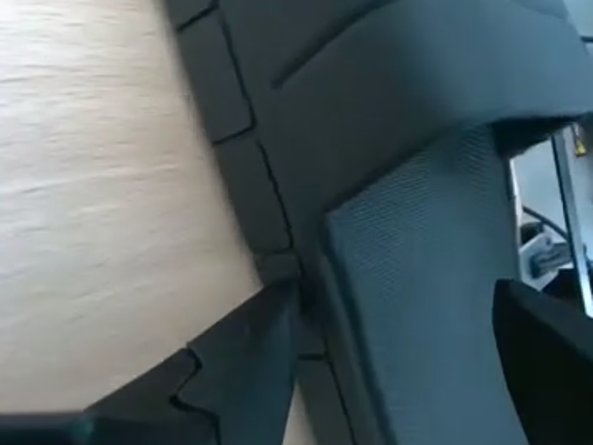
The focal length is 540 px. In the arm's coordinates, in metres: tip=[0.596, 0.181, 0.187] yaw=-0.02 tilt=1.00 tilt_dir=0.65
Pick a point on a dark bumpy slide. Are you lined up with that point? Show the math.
Dark bumpy slide: pixel (388, 64)
Going straight down, the gripper lands at: (354, 308)
Error right in the image ~ -0.021 m, ignoring height (the point only appears right of the landing spot because of the viewpoint)
Error up in the image ~ 0.042 m
Image right, in the arm's axes = (cos(yaw), sin(yaw)) = (cos(-0.02), sin(-0.02)) = (1.000, -0.020)
Image up, in the arm's axes = (-sin(yaw), cos(yaw)) = (0.020, 1.000)
Move = error right * image right + error up * image up = -0.021 * (1.000, -0.020) + 0.042 * (0.020, 1.000) = (-0.020, 0.042) m
Target = tip + move = (0.596, 0.181) + (-0.020, 0.042) = (0.576, 0.223) m
Length of the move = sqrt((-0.020)**2 + 0.042**2) = 0.047 m
Lined up (within 0.02 m)? 0.047 >= 0.02, so no
